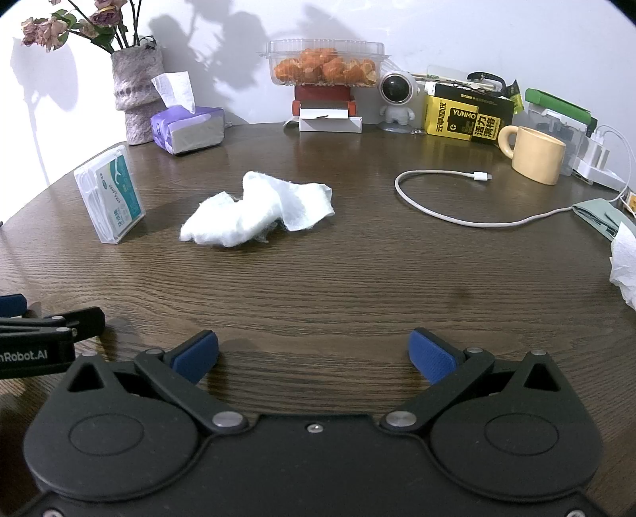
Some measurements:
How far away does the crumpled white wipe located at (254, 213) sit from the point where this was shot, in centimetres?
Maybe 22.6 centimetres.
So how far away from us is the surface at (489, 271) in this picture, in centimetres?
Close to 20.1 centimetres.
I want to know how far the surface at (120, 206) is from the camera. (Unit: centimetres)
Estimated at 23.4 centimetres.
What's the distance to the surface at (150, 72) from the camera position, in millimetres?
Its depth is about 467 millimetres.
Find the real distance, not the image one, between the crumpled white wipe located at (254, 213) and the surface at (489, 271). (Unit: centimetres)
Around 18.9 centimetres, point to point.
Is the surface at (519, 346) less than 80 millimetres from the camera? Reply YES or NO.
NO
